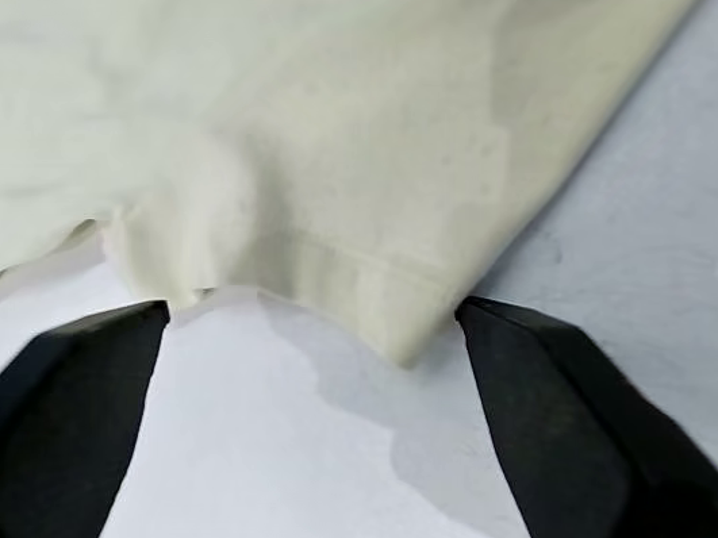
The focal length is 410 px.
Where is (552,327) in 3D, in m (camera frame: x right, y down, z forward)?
(0.032, 0.010, 0.069)

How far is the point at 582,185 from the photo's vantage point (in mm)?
98

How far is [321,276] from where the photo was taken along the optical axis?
10.6cm

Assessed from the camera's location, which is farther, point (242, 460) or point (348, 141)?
point (242, 460)

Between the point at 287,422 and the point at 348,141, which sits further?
the point at 287,422

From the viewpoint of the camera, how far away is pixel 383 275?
0.319ft

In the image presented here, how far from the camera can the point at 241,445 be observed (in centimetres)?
14.6

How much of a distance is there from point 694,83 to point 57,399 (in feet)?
0.429

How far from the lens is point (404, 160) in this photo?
93mm

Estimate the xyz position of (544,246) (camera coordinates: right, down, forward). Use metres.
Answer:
(0.044, -0.005, 0.101)

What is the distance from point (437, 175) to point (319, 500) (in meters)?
0.108

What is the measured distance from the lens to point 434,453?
0.113 m

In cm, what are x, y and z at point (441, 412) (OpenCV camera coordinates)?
(2.3, 4.0, 11.3)

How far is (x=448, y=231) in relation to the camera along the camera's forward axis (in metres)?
0.091

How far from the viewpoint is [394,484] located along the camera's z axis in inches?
4.64

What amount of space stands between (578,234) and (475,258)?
0.026 metres

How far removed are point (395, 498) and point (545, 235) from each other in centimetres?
8.5

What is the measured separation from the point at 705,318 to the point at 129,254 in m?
0.153

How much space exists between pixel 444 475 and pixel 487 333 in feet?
0.178

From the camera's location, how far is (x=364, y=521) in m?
0.122
